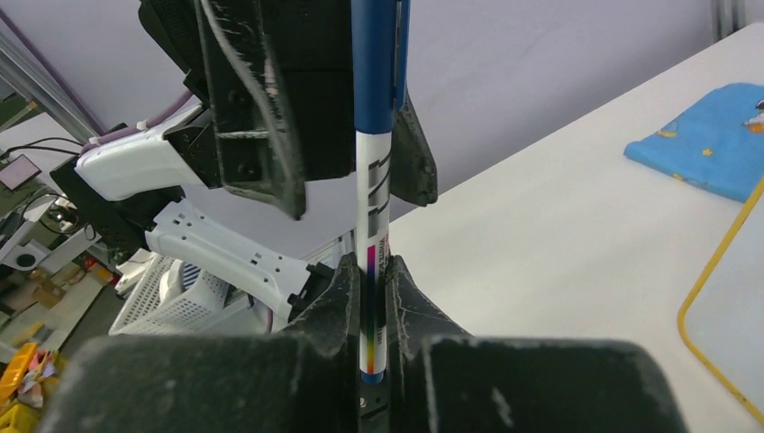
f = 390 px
How far away along the pointing direction is the white yellow-rimmed whiteboard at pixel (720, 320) from the gripper fingertips? Tell me briefly.
The white yellow-rimmed whiteboard is 5 centimeters ahead.
to reach the white yellow-rimmed whiteboard do the jaws go right?
yes
